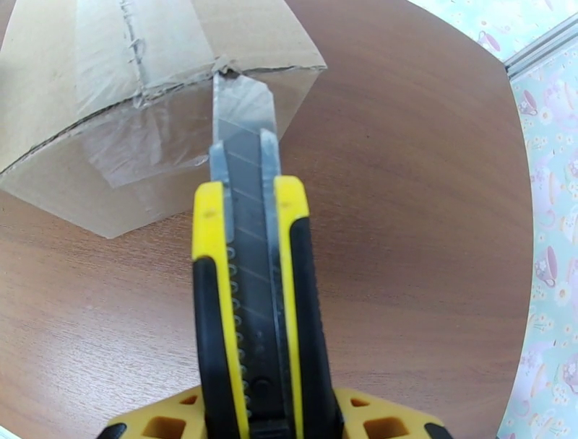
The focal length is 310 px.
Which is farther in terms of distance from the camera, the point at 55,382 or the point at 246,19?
the point at 55,382

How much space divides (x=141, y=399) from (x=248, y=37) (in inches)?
10.35

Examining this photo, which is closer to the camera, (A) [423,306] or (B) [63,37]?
(B) [63,37]

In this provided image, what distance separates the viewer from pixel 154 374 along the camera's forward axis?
21.7 cm

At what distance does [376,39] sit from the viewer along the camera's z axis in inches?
11.75

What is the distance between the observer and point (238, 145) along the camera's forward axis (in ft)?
0.25

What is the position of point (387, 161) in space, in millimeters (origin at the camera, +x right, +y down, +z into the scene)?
(107, -79, 277)

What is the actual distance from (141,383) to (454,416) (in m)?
0.34

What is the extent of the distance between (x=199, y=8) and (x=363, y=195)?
0.22 m

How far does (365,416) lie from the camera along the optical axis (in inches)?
2.66

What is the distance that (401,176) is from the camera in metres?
0.28

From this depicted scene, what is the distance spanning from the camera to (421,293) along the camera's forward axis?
0.886 ft

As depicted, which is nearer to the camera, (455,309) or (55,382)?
(55,382)

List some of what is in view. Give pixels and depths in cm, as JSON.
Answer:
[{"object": "yellow utility knife", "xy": [248, 289], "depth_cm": 7.0}]

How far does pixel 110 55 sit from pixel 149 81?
0.075ft

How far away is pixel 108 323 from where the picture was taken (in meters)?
0.21

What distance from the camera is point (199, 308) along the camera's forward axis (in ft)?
0.21

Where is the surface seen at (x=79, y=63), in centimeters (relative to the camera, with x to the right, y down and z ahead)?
(-6.8, -6.1, 7.1)
